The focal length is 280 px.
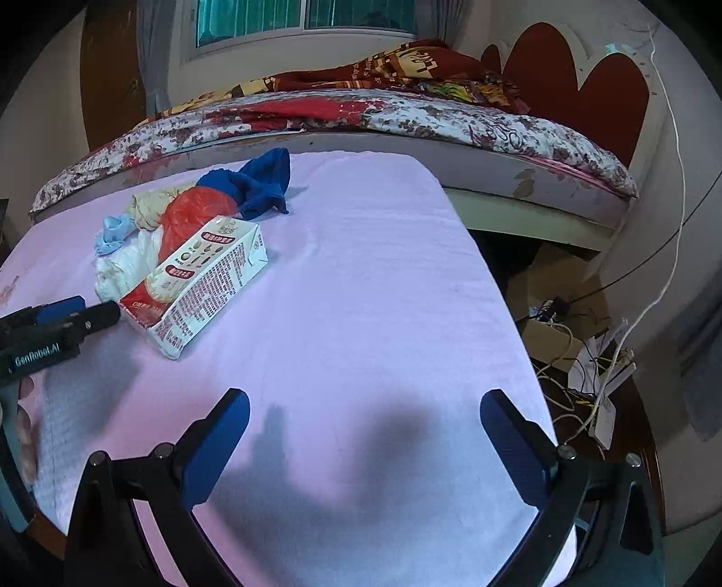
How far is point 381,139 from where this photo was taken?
0.426 meters

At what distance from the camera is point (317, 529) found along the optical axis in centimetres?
9.1

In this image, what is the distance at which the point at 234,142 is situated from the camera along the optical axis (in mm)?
405

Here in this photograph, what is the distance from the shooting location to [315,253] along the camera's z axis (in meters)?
0.216

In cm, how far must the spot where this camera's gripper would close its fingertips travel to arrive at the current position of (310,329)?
5.6

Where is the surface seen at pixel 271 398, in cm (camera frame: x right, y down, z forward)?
(-4.9, 4.6, 13.4)

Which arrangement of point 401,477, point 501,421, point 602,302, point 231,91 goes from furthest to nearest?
point 231,91
point 602,302
point 401,477
point 501,421

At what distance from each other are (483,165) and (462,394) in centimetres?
50.4

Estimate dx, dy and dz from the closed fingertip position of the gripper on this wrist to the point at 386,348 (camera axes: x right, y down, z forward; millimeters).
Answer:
(11, -15, 28)

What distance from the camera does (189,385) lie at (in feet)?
0.440

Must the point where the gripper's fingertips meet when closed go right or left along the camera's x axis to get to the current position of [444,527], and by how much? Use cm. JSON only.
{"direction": "right", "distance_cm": 3.4}

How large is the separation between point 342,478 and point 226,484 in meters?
0.057

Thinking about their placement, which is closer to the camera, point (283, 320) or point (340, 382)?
point (340, 382)

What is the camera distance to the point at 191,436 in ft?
0.237

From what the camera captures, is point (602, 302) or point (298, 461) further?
point (602, 302)

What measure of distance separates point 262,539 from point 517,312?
772 mm

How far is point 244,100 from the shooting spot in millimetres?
611

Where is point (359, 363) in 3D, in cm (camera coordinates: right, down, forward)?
(-0.3, 2.9, 15.1)

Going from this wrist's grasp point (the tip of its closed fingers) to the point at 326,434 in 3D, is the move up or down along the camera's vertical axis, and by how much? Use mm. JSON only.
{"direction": "down", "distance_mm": 23}

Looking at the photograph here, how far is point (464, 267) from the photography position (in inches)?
8.28

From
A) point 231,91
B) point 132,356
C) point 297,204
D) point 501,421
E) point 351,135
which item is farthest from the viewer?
point 231,91

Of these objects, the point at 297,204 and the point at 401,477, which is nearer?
the point at 401,477

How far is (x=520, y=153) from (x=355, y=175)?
391 mm

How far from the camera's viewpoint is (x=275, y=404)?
132mm

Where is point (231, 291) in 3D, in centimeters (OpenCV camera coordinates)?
(-9.3, -1.4, 17.7)

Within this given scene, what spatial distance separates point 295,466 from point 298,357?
61 millimetres

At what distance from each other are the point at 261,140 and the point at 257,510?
0.530 m
